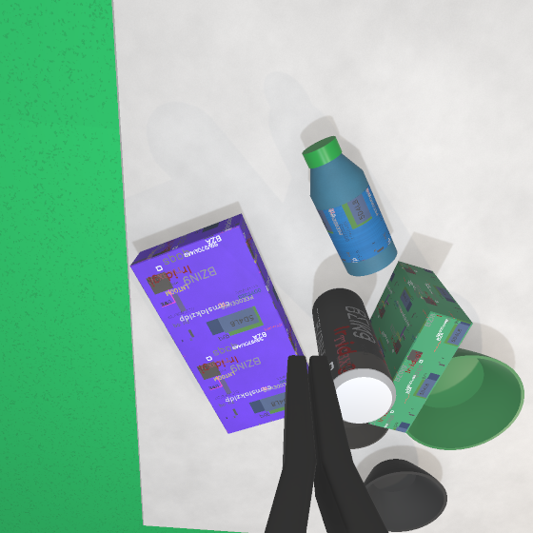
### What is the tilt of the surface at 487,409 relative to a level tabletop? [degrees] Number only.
63

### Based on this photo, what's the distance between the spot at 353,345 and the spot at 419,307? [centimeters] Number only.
6

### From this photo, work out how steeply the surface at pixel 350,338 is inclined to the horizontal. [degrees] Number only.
90

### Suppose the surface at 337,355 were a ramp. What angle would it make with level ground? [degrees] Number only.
90

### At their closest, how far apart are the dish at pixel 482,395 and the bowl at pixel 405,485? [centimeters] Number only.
5

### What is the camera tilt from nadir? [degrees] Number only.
25

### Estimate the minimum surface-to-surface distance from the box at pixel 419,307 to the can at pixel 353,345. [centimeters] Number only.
1

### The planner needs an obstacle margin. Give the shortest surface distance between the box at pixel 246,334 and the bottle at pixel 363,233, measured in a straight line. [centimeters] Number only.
7

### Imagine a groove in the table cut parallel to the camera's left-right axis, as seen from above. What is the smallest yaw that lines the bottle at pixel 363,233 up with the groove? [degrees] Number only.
63

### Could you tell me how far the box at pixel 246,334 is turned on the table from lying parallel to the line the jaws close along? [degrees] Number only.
67

